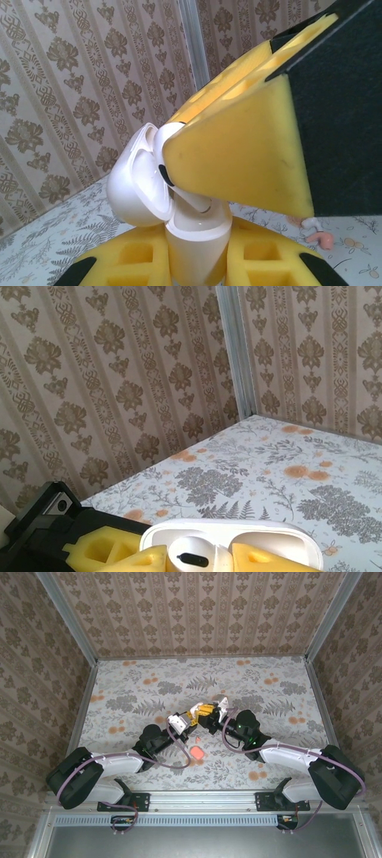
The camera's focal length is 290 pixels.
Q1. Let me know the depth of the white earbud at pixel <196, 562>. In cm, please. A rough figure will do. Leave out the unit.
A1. 8

